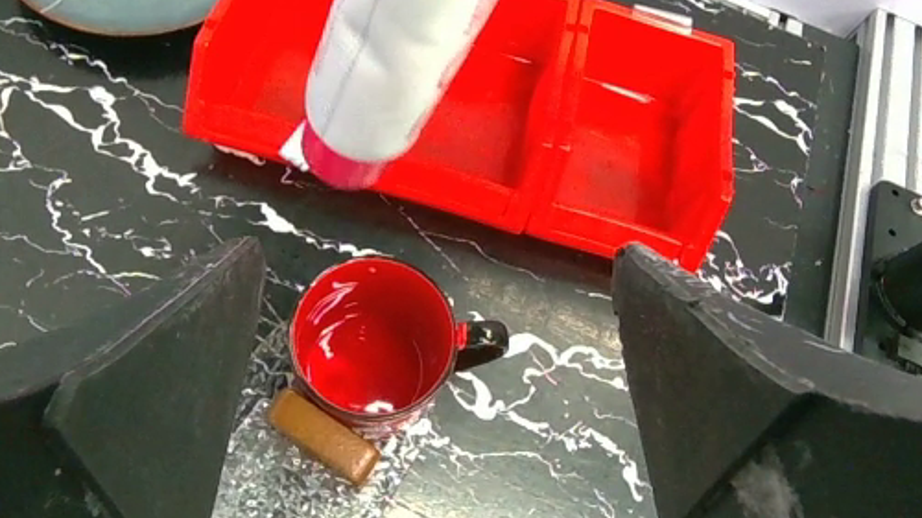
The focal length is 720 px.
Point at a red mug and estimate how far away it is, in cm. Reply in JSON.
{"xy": [377, 336], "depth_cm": 45.3}
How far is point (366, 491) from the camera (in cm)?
35.9
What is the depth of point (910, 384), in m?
0.079
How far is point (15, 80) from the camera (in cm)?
51.8
